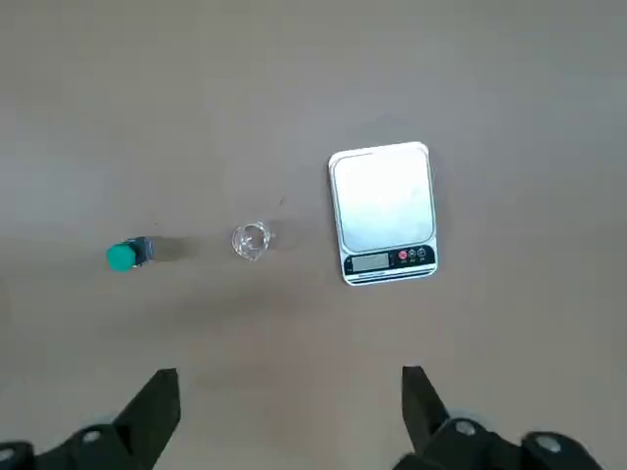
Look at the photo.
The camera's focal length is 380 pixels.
Give the along-axis distance from the fingertip plane to the scale at x=379, y=183. Round it.
About 40 centimeters
Where does the scale at x=379, y=183 sit laterally compared with the fingertips? Round it.
10 centimeters to the right
